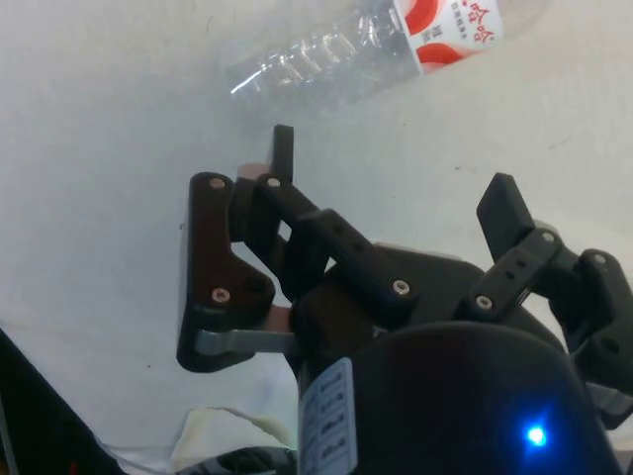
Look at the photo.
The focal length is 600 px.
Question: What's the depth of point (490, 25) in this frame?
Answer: Approximately 12.7 inches.

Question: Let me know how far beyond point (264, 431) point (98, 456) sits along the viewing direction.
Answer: Approximately 4.7 inches.

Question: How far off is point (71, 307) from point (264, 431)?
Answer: Approximately 10.0 inches.

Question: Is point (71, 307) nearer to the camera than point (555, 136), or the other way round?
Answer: Point (555, 136).

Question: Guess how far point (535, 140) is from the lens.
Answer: Approximately 17.5 inches.

